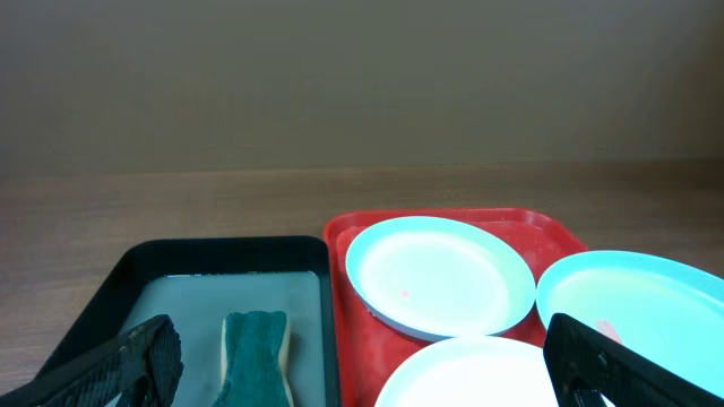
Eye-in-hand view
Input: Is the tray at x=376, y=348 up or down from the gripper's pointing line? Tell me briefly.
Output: You'd move down.
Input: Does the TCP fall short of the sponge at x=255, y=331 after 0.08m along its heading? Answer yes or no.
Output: yes
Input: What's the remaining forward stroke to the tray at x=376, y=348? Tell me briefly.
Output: Roughly 0.148m.
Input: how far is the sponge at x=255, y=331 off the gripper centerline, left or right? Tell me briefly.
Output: Close to 0.080m to the left.
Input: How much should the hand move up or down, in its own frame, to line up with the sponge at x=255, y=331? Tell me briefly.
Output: Shift 0.134m down.
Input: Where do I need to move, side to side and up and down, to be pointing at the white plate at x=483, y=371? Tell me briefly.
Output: About 0.094m to the right and 0.167m down.
